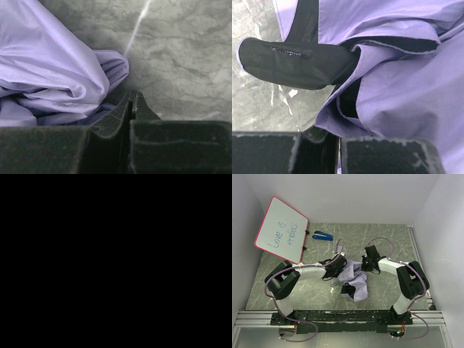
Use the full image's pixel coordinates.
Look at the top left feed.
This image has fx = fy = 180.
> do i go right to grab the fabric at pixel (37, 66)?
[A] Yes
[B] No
B
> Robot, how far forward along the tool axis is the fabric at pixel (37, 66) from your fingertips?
10 millimeters
